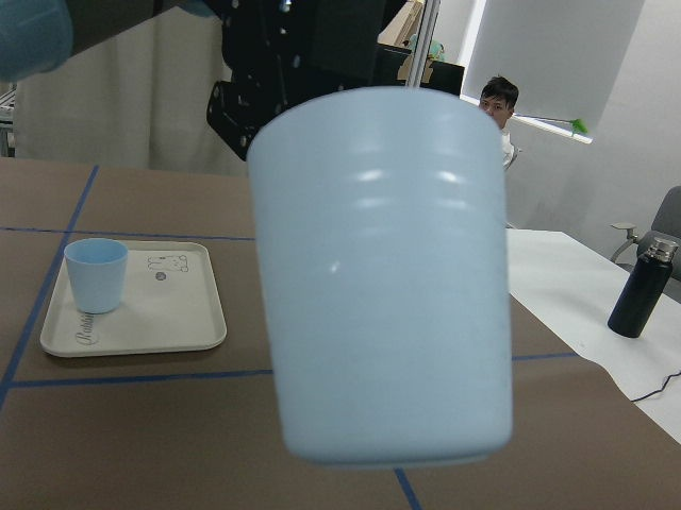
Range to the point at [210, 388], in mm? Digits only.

583

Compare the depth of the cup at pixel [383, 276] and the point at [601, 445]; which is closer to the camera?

cup at pixel [383, 276]

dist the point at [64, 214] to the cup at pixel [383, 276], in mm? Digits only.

978

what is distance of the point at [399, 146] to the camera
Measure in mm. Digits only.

124

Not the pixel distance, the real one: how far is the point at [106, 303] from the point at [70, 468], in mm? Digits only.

266

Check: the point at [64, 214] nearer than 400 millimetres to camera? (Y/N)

N

